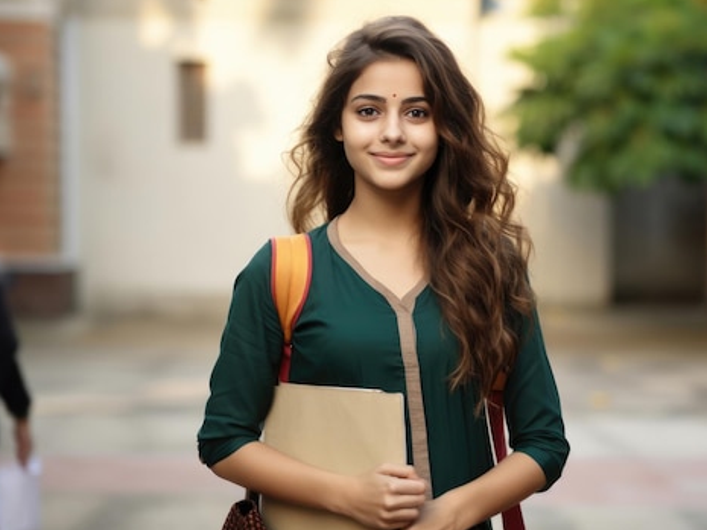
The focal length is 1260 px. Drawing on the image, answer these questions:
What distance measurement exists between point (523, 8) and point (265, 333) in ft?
53.3

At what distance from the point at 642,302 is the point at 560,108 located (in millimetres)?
7332

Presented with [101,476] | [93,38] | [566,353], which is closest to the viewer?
[101,476]

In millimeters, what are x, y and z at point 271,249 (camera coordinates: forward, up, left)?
(2318, 28, 151)

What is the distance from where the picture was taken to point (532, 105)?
16.6 m

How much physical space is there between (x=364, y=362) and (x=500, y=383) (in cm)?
31

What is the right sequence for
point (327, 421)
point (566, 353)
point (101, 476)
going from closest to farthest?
point (327, 421)
point (101, 476)
point (566, 353)

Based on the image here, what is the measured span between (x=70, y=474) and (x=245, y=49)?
13.1 m

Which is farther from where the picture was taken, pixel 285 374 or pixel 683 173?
pixel 683 173

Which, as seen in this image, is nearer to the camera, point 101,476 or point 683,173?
point 101,476

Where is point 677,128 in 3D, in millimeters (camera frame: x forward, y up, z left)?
(15569, 1705, -4035)

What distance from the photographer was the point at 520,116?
16.8 metres

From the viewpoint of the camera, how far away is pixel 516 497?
2.29 m

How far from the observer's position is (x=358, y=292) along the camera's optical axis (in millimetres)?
2276

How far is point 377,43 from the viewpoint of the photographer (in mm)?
2345

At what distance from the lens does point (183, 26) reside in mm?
20360

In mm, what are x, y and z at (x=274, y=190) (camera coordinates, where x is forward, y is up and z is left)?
(20757, 1226, 1300)

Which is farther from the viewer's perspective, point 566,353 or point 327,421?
point 566,353

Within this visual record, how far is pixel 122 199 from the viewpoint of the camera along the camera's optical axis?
815 inches

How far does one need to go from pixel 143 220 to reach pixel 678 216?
9.47 m

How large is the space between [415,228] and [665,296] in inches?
826

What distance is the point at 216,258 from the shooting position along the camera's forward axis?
68.4 feet

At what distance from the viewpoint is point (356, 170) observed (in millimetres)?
2404
